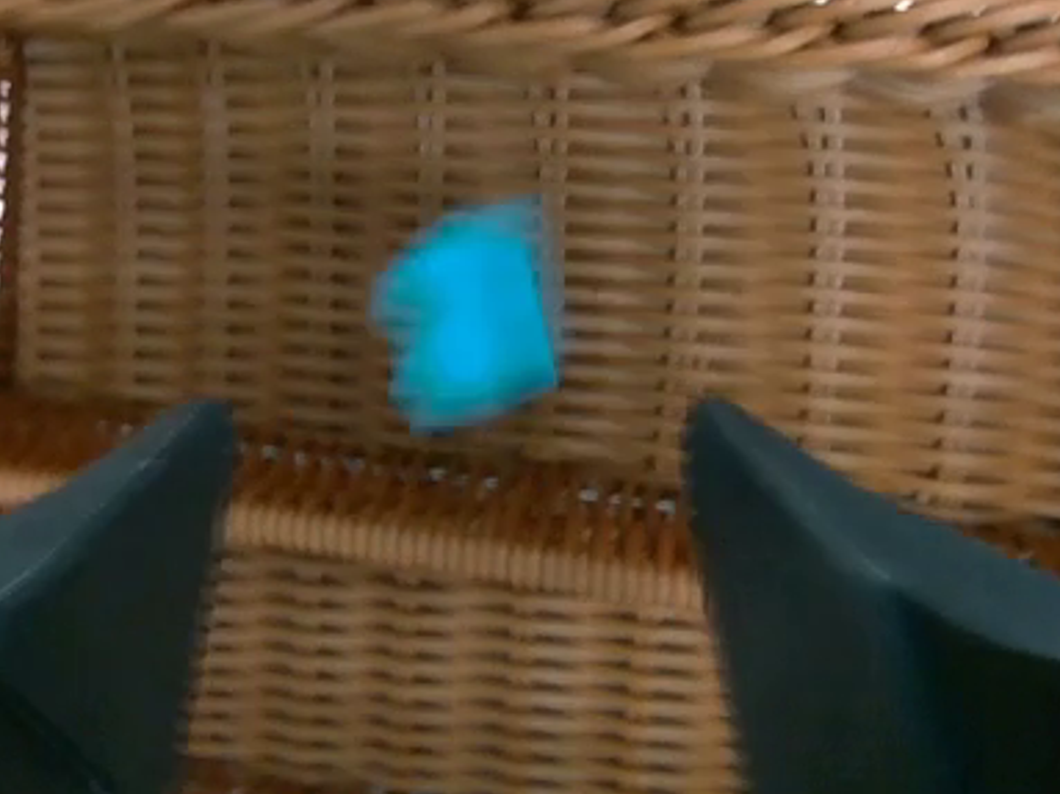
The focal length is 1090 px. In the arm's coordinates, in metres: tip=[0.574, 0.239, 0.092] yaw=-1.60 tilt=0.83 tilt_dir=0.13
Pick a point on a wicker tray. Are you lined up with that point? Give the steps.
Wicker tray: at (482, 1)
Where the gripper would land if it went straight down: (516, 356)
Error right in the picture ≈ -0.001 m
Error up in the picture ≈ 0.064 m
Picture right, in the arm's axes = (cos(yaw), sin(yaw)) = (cos(-1.60), sin(-1.60)) = (-0.029, -1.000)
Picture up, in the arm's axes = (-sin(yaw), cos(yaw)) = (1.000, -0.029)
Move = error right · picture right + error up · picture up = -0.001 · (-0.029, -1.000) + 0.064 · (1.000, -0.029) = (0.064, -0.001) m
Target = tip + move = (0.574, 0.239) + (0.064, -0.001) = (0.638, 0.238) m
Length of the move = √(0.064² + (-0.001)²) = 0.064 m
Lined up (within 0.02 m)? 0.064 ≥ 0.02, so no
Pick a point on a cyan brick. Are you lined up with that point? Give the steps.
Cyan brick: at (469, 314)
Where the gripper would land if it went straight down: (516, 356)
Error right in the picture ≈ -0.009 m
Error up in the picture ≈ 0.009 m
Picture right, in the arm's axes = (cos(yaw), sin(yaw)) = (cos(-1.60), sin(-1.60)) = (-0.029, -1.000)
Picture up, in the arm's axes = (-sin(yaw), cos(yaw)) = (1.000, -0.029)
Move = error right · picture right + error up · picture up = -0.009 · (-0.029, -1.000) + 0.009 · (1.000, -0.029) = (0.009, 0.009) m
Target = tip + move = (0.574, 0.239) + (0.009, 0.009) = (0.583, 0.248) m
Length of the move = √(0.009² + 0.009²) = 0.013 m
Lined up (within 0.02 m)? 0.013 < 0.02, so yes
